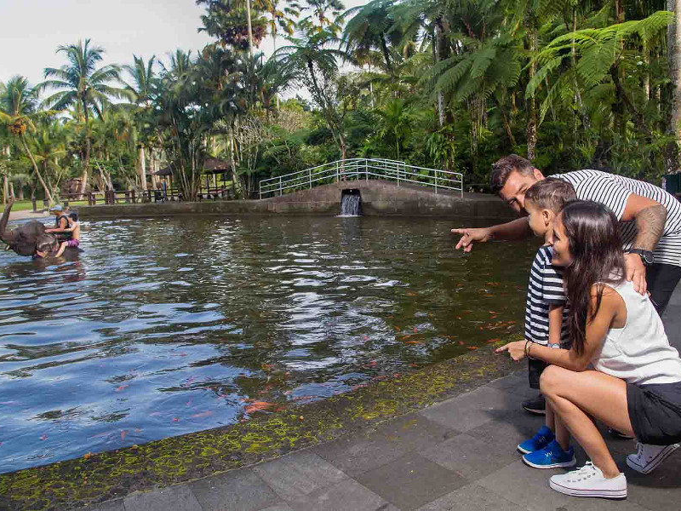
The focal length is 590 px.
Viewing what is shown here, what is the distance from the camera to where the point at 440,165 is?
2576 centimetres

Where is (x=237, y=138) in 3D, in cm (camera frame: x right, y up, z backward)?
(-584, 667, -3350)

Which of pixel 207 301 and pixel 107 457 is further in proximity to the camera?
pixel 207 301

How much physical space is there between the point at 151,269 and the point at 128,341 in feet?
18.4

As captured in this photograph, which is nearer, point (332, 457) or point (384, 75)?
point (332, 457)

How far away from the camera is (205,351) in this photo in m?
6.18

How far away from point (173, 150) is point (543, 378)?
38694 millimetres

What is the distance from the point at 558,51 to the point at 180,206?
64.6ft

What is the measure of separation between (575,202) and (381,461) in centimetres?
155

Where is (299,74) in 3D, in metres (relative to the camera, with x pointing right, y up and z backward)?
(-2.15, 9.42, -30.55)

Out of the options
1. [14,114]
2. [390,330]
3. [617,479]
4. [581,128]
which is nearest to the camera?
[617,479]

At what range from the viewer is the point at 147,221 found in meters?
27.7

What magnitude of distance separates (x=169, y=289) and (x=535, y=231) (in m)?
7.85

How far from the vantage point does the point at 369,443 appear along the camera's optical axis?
314 cm

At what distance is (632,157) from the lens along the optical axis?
17882 mm

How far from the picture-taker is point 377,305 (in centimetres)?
803

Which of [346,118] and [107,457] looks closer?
[107,457]

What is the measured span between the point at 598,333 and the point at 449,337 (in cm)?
394

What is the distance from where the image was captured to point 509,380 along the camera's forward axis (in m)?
4.01

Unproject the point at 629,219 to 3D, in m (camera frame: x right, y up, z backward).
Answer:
(1.61, 0.20, -3.24)

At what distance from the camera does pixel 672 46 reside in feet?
45.7

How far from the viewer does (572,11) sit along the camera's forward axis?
18989 millimetres

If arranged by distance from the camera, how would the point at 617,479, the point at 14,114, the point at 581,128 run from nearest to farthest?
the point at 617,479 → the point at 581,128 → the point at 14,114
